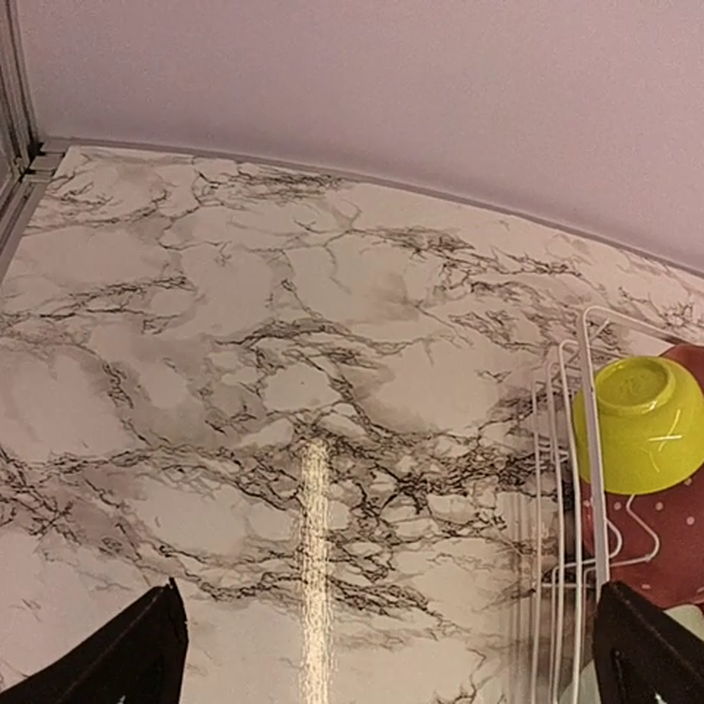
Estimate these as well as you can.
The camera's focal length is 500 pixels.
1. How far does the lime bowl located at (656, 418) sit from the gripper fingertips? Roughly is fine. Tell me briefly.
Around 0.25 m, I'd say.
